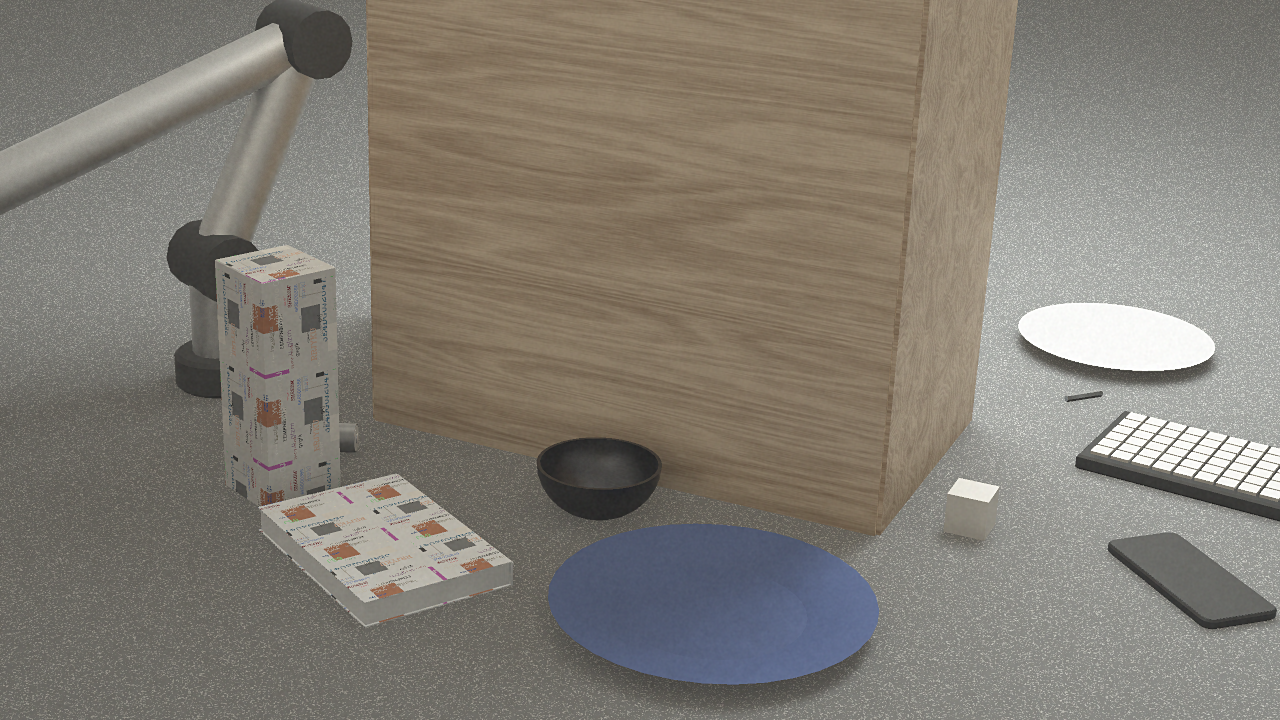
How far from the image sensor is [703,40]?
1.478 meters

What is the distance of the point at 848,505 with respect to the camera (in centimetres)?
155.5

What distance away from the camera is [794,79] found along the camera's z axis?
57.30 inches

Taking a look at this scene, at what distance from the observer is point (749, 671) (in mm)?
1320

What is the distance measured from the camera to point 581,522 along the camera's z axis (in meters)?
1.558

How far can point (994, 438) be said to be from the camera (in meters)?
1.753

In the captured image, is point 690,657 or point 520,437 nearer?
point 690,657

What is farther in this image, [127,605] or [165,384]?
[165,384]

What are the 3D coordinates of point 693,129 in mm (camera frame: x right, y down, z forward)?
(43, -185, 1506)

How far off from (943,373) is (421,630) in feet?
1.774

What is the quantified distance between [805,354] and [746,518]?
15.3 centimetres

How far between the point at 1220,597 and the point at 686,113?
566 millimetres

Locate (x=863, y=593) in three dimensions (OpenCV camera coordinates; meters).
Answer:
(0.170, 0.178, 1.429)

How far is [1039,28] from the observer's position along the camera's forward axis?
3628 millimetres

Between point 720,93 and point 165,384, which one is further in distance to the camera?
point 165,384

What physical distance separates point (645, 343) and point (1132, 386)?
0.578 m

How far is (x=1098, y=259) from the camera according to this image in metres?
2.276

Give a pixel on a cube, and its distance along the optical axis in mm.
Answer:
[971, 509], 1549 mm
